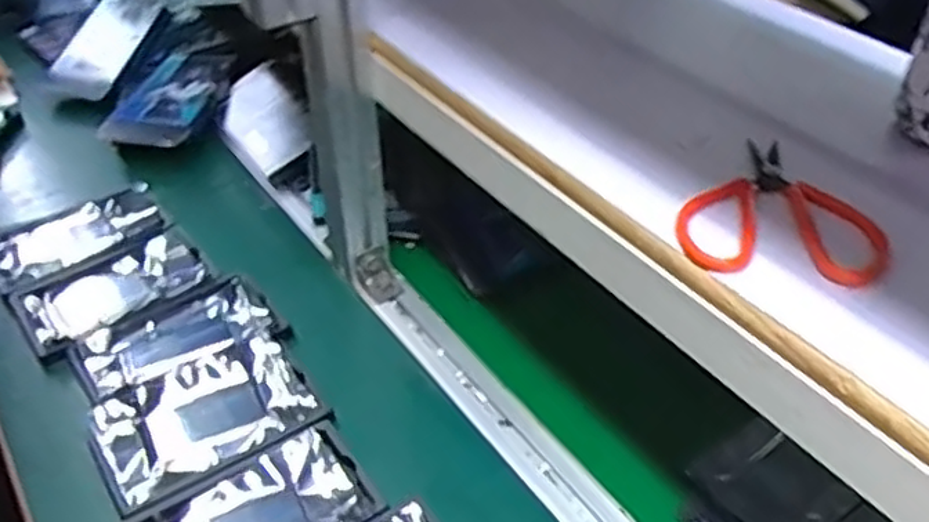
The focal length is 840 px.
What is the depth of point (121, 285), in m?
0.721
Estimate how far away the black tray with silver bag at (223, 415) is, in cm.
62.1
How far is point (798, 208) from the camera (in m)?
0.450
